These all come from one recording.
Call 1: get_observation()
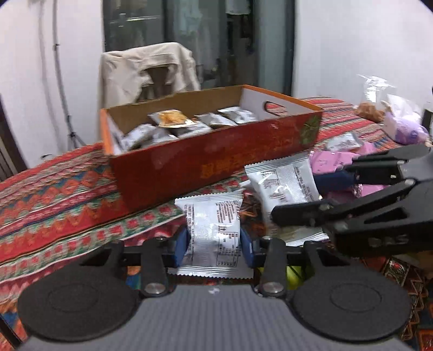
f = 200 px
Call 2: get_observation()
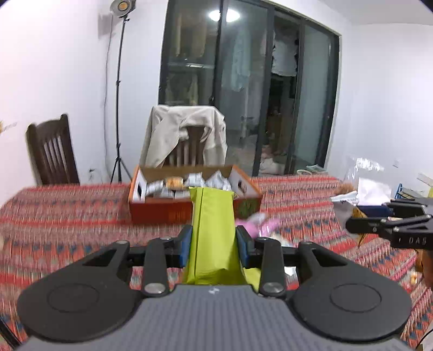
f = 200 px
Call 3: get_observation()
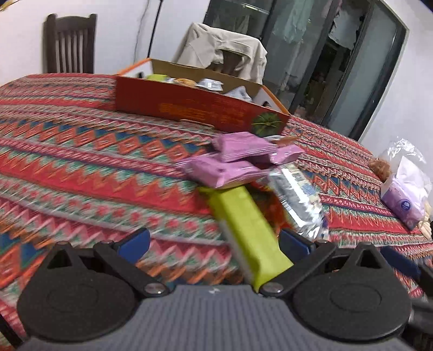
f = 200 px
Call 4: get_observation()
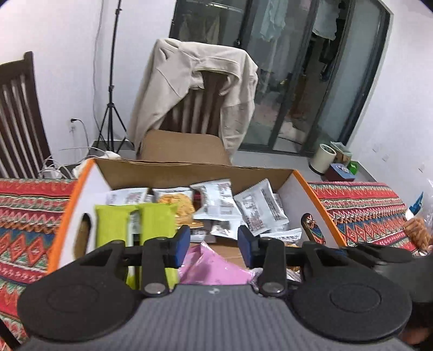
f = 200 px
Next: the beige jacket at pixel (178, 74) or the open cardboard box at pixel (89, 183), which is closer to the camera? The open cardboard box
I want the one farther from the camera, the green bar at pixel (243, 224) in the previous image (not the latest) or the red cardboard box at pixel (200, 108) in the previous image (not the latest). The red cardboard box
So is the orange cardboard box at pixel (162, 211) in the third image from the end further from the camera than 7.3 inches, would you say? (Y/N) Y
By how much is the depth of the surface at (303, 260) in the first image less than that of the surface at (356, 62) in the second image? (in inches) 73.5 inches
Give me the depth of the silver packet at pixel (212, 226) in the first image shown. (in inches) Approx. 5.5 inches
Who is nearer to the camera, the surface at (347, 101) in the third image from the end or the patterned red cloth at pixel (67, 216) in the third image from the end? The patterned red cloth at pixel (67, 216) in the third image from the end
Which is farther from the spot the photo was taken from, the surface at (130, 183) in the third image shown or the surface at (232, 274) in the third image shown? The surface at (130, 183) in the third image shown
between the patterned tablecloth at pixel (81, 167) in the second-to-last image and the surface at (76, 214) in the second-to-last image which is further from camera The patterned tablecloth at pixel (81, 167) in the second-to-last image
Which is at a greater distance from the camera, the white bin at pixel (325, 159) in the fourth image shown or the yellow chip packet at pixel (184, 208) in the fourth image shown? The white bin
